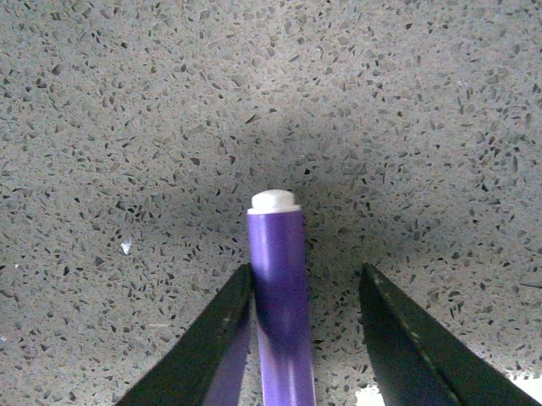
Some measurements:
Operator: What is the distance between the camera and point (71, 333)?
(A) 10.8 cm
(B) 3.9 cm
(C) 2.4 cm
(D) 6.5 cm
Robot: A
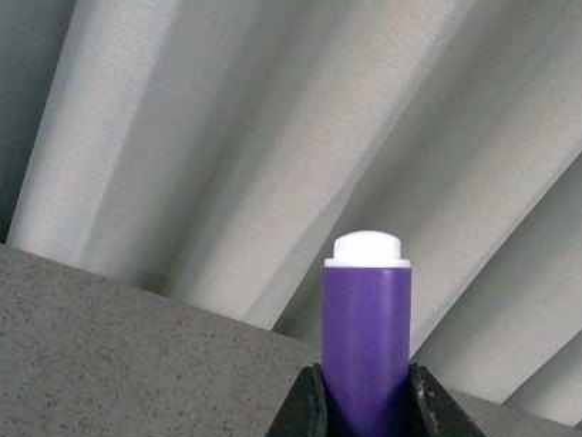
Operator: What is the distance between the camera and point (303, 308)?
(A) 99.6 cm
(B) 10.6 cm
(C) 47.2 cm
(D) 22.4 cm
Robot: C
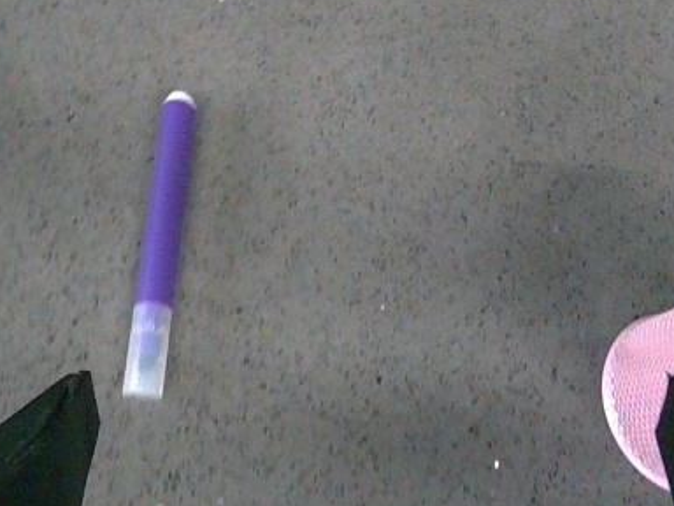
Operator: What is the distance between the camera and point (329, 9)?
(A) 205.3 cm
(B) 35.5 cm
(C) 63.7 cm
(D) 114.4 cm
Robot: B
